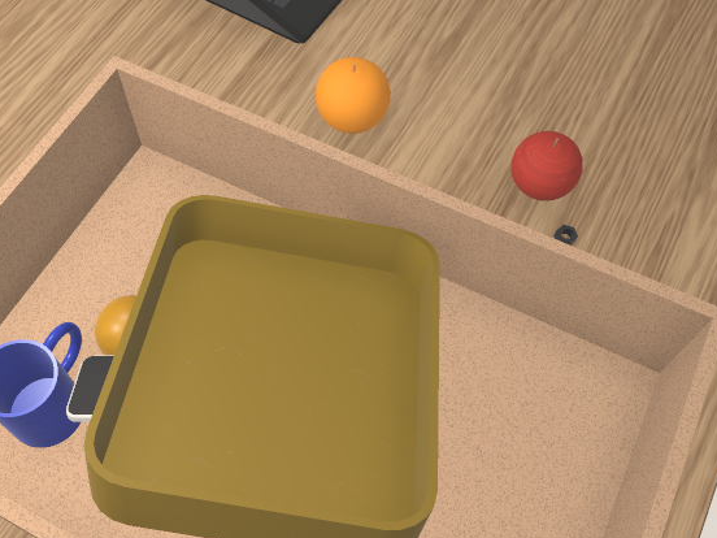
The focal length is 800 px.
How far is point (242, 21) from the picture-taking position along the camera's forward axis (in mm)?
965

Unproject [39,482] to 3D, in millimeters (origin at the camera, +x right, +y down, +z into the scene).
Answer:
(-277, 186, 684)

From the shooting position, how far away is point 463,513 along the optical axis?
0.69 m

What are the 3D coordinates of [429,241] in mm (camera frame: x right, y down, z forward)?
(66, -26, 757)

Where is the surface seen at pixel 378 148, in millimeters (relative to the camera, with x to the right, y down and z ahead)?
(22, -131, 878)

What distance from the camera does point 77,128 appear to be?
29.26 inches

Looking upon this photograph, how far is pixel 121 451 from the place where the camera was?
59.5 cm

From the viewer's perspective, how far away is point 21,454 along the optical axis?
696 mm

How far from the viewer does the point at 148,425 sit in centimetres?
61.4

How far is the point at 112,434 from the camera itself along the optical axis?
603 millimetres

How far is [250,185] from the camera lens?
828 mm

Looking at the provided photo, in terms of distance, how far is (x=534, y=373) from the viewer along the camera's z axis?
29.63 inches
